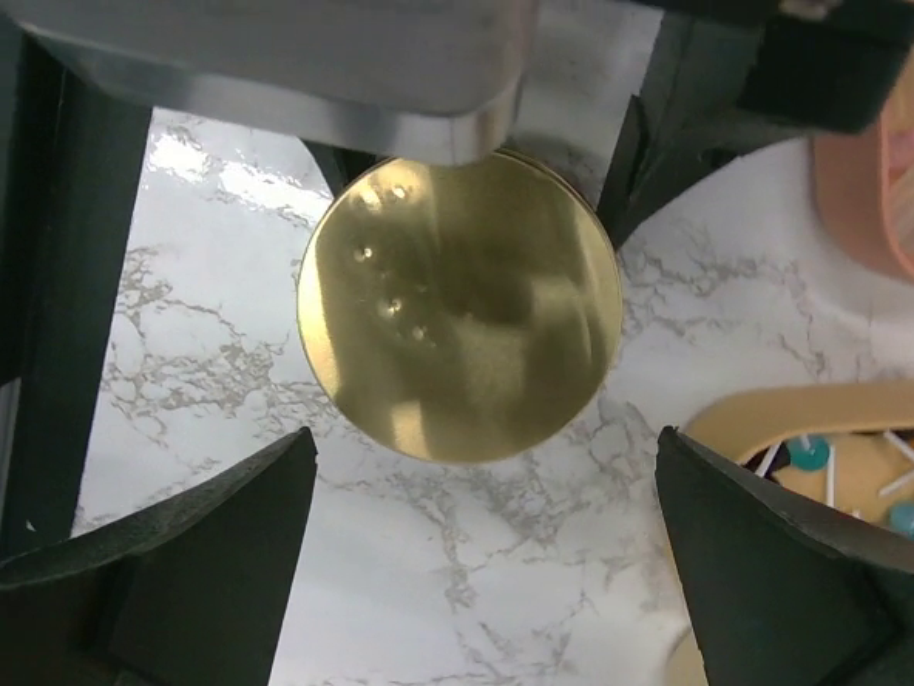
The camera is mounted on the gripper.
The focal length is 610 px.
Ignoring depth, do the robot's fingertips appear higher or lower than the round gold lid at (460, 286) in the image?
Lower.
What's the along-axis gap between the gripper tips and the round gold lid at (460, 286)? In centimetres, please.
3.2 cm forward.
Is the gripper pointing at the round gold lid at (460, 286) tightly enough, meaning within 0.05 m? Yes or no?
yes
